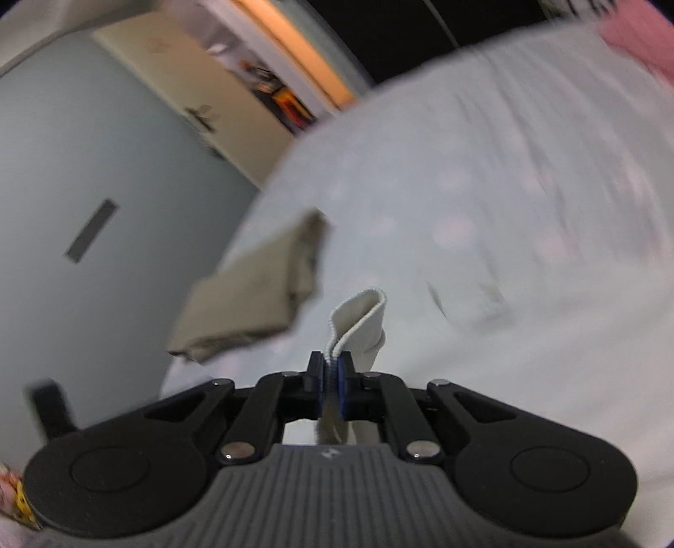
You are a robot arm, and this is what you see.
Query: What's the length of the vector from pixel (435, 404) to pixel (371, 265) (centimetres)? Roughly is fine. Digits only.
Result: 50
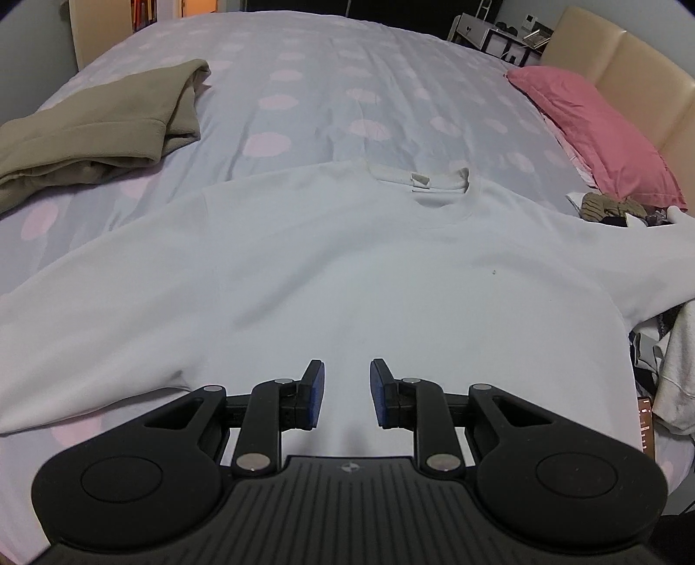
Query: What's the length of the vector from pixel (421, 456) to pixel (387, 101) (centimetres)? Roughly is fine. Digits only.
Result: 67
